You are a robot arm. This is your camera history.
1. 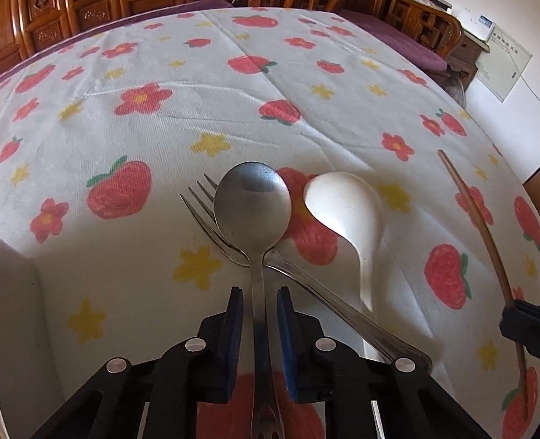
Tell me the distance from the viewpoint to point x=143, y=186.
About 0.156m
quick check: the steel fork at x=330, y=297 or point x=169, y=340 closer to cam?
Point x=169, y=340
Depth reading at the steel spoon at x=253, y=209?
About 0.143m
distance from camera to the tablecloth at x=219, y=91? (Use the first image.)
About 0.218m
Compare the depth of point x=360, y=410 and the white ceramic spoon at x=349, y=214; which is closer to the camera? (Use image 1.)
Point x=360, y=410
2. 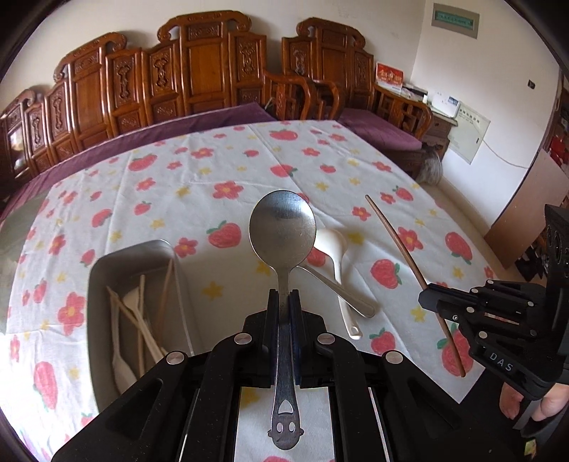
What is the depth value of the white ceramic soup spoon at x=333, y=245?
About 0.285m
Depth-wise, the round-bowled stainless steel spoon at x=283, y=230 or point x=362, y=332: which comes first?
The round-bowled stainless steel spoon at x=283, y=230
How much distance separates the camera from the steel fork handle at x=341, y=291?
About 0.263m
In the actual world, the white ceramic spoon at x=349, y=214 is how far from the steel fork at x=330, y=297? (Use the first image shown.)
About 0.047m
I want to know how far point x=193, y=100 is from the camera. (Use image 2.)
About 0.932m
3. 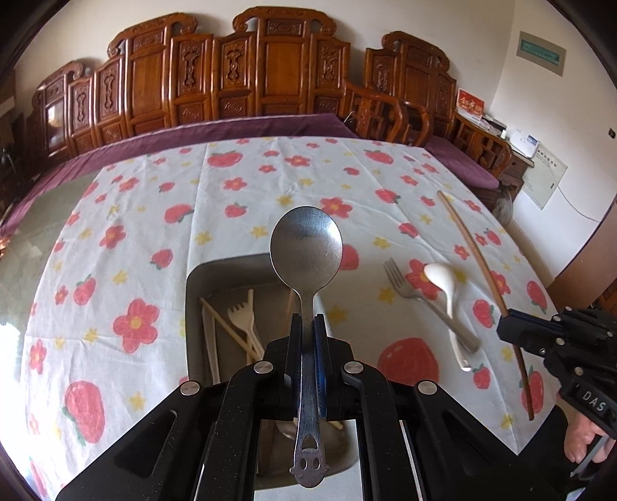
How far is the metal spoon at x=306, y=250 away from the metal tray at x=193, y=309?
About 0.141m
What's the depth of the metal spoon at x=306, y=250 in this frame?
About 0.137m
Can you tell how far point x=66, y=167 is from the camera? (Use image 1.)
About 0.156m
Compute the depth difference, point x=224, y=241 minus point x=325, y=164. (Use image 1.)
About -0.041m
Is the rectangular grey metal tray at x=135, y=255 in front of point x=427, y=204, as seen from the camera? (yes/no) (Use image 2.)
Yes
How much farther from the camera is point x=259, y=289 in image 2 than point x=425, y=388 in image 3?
0.195m
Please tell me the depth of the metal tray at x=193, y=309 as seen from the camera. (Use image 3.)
About 0.208m
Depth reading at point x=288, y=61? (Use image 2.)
About 0.971m
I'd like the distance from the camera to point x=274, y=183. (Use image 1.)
About 0.147m
